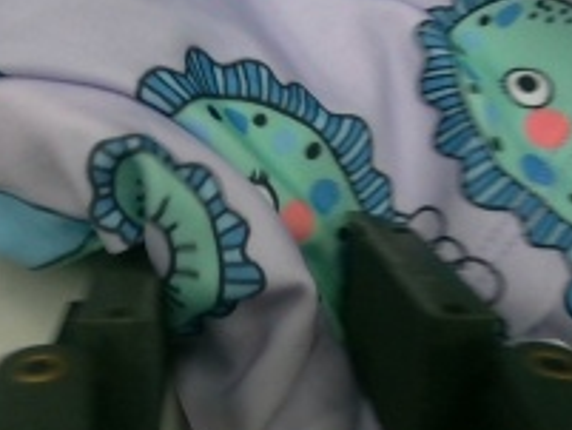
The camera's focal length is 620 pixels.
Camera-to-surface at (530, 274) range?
10.8 cm

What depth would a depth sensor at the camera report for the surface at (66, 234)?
8.2 cm

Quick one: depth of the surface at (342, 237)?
9.8 cm

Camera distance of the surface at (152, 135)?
8.1 cm

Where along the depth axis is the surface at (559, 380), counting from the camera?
7.0 cm

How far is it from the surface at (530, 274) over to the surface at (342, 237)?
3.4 cm

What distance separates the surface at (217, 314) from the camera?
8.4 cm

